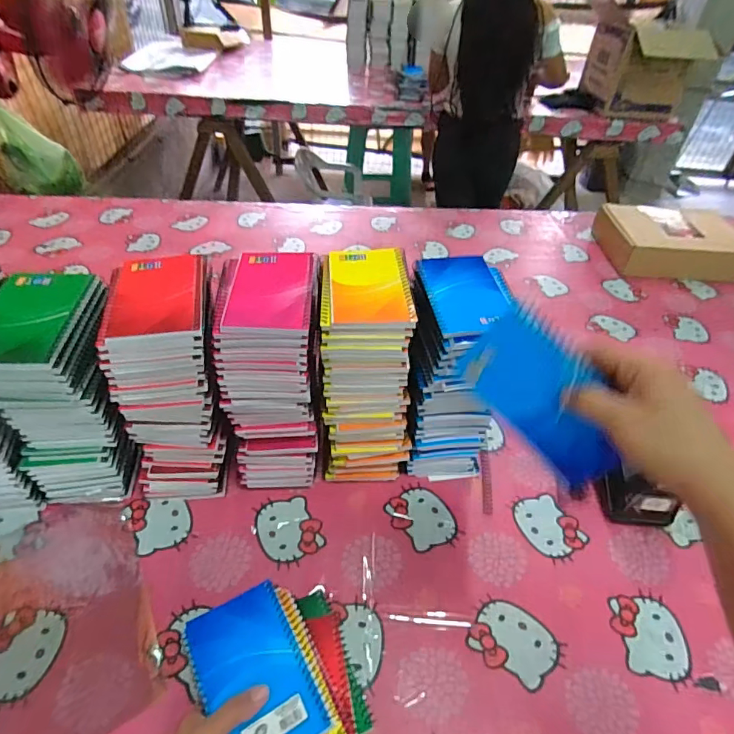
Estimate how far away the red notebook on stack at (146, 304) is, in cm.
46.3
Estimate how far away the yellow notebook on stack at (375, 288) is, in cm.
49.1
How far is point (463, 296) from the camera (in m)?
0.489
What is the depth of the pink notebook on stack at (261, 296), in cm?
47.7
